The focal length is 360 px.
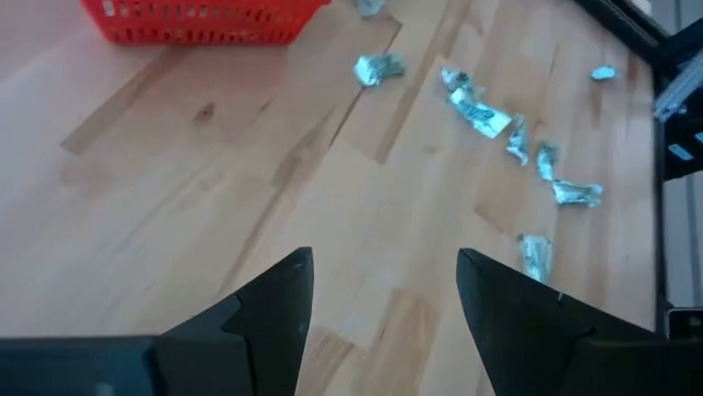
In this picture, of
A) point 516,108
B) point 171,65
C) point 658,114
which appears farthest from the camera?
point 658,114

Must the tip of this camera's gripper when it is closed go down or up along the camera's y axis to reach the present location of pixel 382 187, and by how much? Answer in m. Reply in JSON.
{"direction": "up", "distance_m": 0.030}

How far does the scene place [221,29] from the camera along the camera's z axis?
0.783 feet

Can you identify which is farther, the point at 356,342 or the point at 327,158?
the point at 327,158

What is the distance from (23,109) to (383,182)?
0.23m

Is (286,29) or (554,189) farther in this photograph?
(554,189)

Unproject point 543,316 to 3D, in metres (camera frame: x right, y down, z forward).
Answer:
(0.035, 0.021, 0.066)

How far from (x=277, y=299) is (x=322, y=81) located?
0.24 metres

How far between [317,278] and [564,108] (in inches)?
14.07

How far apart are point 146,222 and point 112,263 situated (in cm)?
2.7

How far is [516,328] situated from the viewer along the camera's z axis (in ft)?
0.24

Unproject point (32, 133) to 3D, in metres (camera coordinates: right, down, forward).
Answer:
(-0.179, -0.038, 0.195)

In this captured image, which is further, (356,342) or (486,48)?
(486,48)

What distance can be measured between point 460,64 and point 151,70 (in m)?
0.28

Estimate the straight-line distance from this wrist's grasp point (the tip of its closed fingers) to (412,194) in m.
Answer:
0.18

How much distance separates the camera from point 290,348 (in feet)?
0.26

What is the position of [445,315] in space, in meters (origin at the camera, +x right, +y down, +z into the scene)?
(0.066, 0.083, 0.259)

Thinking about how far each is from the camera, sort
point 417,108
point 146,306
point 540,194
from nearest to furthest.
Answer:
1. point 146,306
2. point 417,108
3. point 540,194

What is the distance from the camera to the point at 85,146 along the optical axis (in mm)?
204

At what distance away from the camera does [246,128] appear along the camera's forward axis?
247 mm

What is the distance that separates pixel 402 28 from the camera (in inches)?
13.57

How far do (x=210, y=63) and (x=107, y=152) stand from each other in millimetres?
93

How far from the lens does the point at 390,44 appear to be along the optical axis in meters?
0.33

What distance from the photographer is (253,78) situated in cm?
26.2

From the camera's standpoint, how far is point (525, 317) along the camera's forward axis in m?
0.07

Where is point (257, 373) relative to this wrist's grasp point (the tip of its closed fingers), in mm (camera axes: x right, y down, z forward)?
(-27, 11, -48)

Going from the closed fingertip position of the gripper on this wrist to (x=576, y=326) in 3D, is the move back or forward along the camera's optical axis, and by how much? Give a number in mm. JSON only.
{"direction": "back", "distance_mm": 48}
